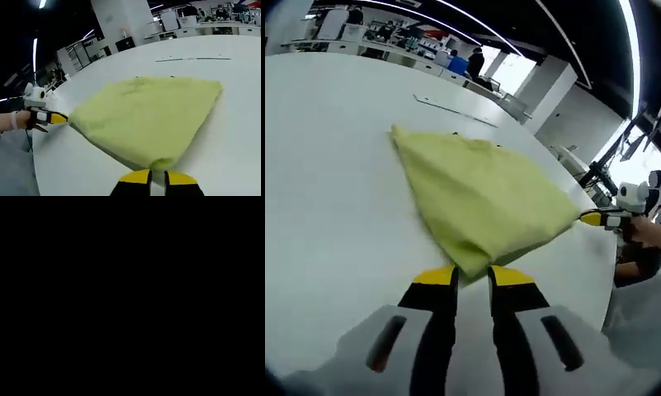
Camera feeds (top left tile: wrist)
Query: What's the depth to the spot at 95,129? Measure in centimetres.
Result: The spot at 95,129 sits about 22.6 centimetres away.
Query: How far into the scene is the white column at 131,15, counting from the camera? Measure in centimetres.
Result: 246.8 centimetres or so.
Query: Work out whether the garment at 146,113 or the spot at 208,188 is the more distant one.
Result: That's the garment at 146,113.
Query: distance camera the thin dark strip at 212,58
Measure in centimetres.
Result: Maybe 32.2 centimetres.
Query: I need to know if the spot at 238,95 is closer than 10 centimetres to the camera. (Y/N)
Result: N.
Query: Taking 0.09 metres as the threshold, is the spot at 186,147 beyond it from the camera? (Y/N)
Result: Y.
